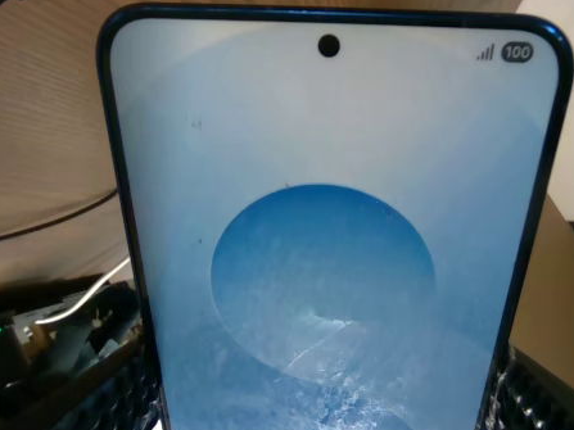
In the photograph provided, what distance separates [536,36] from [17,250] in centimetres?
47.1

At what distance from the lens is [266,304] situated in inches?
3.19

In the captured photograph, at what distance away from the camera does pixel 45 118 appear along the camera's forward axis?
26.1cm

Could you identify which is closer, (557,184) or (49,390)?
(49,390)

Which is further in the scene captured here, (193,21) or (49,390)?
(49,390)

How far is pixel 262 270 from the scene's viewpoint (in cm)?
7.9

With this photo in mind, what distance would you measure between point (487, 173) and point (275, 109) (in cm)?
3.7

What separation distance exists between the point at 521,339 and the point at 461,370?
887mm

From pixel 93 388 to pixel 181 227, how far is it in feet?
0.10

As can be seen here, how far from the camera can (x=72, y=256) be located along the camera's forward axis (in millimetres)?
529

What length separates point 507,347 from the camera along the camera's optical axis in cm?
8.0

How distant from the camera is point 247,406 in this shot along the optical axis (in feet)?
0.29

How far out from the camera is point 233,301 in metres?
0.08

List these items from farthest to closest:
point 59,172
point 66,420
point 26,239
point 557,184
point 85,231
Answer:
point 557,184 > point 85,231 > point 26,239 > point 59,172 > point 66,420

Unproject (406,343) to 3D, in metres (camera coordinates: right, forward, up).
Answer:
(0.024, 0.081, -0.026)

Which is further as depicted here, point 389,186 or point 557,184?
point 557,184

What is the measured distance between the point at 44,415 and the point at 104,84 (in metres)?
0.05

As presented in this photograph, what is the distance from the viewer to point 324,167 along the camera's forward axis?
2.76 inches

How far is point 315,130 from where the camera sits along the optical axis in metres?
0.07

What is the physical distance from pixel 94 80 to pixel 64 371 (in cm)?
42.5

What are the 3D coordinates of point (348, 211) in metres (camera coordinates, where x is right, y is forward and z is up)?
(0.011, 0.072, 0.001)

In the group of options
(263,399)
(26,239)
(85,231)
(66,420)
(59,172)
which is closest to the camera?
(66,420)

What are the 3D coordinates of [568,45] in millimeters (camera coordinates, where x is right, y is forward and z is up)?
(42, 59, 26)
